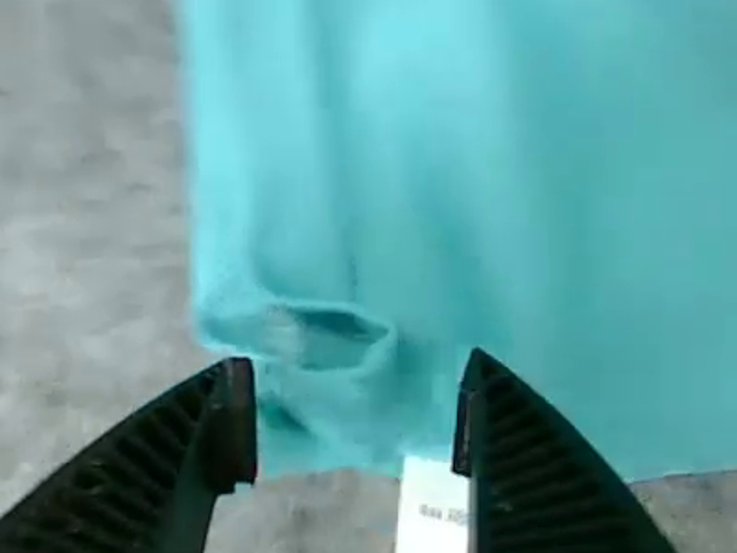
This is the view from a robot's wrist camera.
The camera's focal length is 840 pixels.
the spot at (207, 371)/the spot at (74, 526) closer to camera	The spot at (74, 526).
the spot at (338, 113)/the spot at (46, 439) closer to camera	The spot at (338, 113).
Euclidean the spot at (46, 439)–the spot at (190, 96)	0.073 metres.
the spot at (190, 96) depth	0.142 metres.
